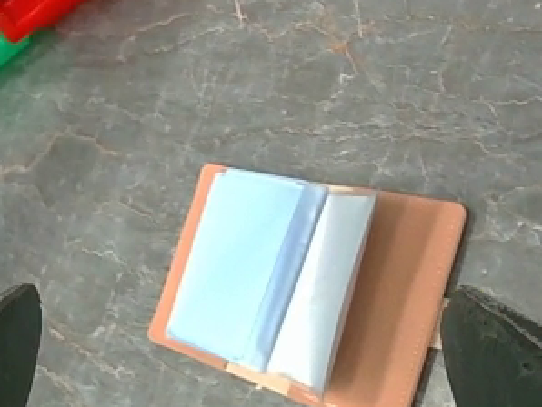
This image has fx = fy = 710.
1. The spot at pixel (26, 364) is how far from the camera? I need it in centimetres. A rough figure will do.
14 centimetres
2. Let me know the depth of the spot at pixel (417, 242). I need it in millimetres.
316 millimetres
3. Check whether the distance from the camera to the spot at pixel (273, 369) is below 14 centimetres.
no
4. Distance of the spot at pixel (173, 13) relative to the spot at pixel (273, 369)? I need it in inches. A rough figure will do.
10 inches
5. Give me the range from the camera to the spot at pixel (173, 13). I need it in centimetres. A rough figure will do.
48 centimetres
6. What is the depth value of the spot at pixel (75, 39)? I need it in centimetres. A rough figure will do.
54 centimetres
